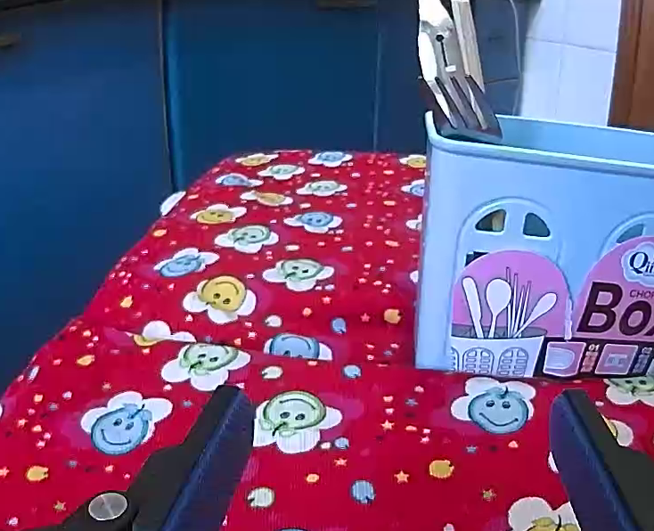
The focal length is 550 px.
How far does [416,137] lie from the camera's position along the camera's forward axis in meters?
1.201

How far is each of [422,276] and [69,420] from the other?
0.172 m

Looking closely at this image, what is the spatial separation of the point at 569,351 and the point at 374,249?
157mm

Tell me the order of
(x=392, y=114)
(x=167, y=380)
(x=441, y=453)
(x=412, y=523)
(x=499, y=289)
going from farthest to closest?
(x=392, y=114) → (x=167, y=380) → (x=499, y=289) → (x=441, y=453) → (x=412, y=523)

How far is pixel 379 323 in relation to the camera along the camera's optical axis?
11.94 inches

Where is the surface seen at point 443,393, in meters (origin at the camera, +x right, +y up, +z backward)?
(0.050, -0.056, -0.233)

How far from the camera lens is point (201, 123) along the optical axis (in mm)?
754

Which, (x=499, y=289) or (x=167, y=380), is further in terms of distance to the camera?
(x=167, y=380)

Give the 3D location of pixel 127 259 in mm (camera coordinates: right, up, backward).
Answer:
(-131, 3, -345)

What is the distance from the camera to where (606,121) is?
1443 millimetres

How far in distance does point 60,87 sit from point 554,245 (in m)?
0.583

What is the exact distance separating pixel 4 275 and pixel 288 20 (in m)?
0.555

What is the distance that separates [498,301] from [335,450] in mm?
92

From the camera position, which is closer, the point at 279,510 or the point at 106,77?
the point at 279,510

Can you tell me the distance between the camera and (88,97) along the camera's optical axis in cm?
60.7

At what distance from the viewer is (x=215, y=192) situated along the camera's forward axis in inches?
17.36

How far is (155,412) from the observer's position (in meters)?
0.226

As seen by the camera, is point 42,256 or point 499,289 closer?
point 499,289

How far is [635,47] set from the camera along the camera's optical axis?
4.190 feet

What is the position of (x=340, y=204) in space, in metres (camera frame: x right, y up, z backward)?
(0.010, 0.047, -0.428)

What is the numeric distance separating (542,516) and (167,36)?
2.260 ft

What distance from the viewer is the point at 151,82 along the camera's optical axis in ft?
2.193

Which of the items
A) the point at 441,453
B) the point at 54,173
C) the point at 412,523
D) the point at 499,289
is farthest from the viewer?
the point at 54,173
